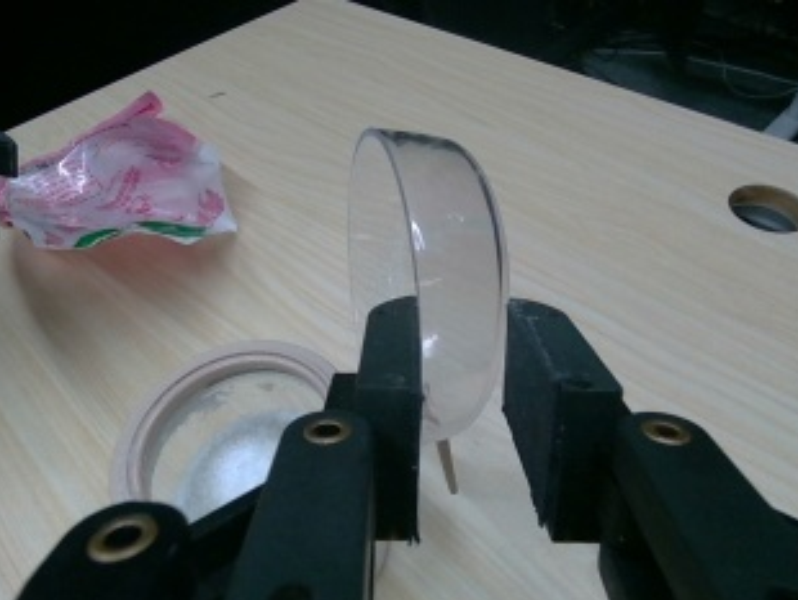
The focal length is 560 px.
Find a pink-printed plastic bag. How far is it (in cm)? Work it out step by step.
Position in the image: (132, 181)
Endpoints: (40, 246), (210, 150)
Span in the image = √((210 - 40)² + (246 - 150)²) = 195 px
Real span ≈ 12.8 cm
Distance = focal length × real span / span in the image = 560 × 12.8 / 195 = 36.8 cm
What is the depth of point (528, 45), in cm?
159.9
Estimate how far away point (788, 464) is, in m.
0.253
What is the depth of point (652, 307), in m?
0.317
